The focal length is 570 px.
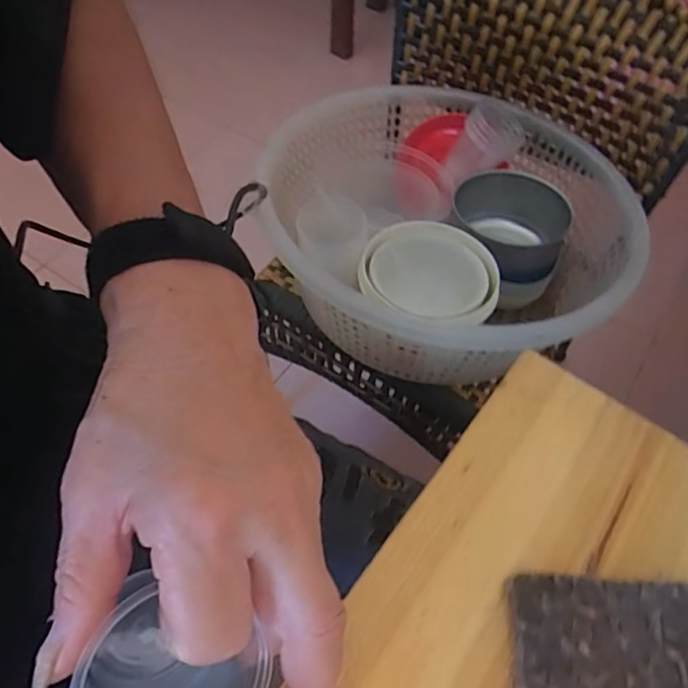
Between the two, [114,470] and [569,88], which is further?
[569,88]

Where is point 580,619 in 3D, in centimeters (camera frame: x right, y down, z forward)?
(10.5, 12.2, 24.5)

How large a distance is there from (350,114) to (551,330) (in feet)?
1.144

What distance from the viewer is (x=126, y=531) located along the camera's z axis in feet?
0.624

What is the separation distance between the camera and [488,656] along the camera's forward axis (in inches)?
9.72

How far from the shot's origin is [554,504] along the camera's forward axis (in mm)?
287

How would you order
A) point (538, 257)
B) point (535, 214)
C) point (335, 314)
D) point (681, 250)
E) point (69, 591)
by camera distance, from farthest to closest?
point (681, 250) → point (535, 214) → point (538, 257) → point (335, 314) → point (69, 591)

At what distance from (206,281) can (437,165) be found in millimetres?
466

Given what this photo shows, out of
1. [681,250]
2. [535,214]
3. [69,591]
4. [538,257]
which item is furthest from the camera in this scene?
[681,250]

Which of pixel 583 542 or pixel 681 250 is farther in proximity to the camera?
pixel 681 250

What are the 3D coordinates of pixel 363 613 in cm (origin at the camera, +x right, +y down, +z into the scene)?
(0.9, 12.2, 25.6)

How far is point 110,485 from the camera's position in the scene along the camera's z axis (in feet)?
0.611

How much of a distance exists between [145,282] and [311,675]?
0.480 feet

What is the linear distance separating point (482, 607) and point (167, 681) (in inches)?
5.52

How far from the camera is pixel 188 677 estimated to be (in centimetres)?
24.5

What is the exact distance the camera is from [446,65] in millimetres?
647

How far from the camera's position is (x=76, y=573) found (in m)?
0.185

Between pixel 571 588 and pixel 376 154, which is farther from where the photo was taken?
pixel 376 154

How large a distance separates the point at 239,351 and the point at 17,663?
0.206 metres

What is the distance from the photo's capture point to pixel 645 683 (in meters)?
0.233

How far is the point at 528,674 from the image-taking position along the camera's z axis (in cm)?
23.6

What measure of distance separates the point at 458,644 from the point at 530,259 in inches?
15.41

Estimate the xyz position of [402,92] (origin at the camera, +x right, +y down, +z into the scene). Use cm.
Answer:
(6.8, -29.1, 65.5)
